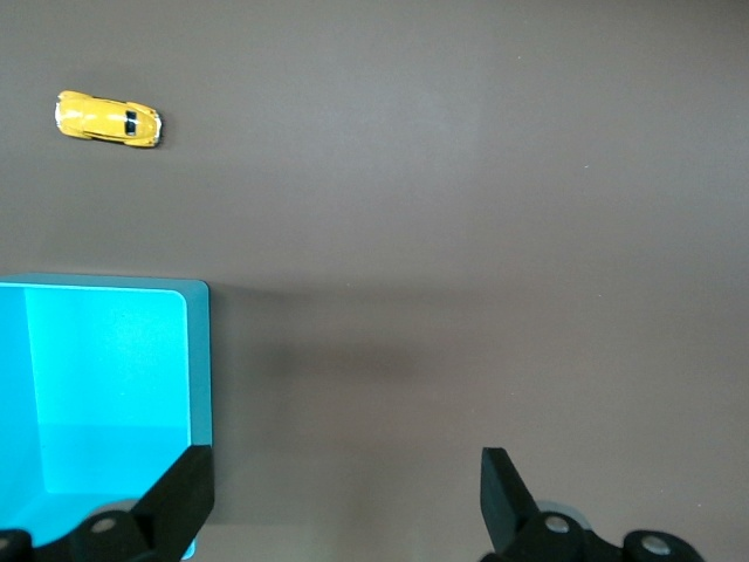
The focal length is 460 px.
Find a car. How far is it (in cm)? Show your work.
Pixel: (109, 121)
Edges: (105, 139), (112, 100)
Size in pixels = √((112 - 105)² + (139 - 100)²) = 40 px
True size ≈ 4.3 cm
Distance = focal length · true size / size in pixels = 460 · 4.3 / 40 = 49.5 cm
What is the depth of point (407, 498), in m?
0.634
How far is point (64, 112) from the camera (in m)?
0.488
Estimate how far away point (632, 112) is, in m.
0.542
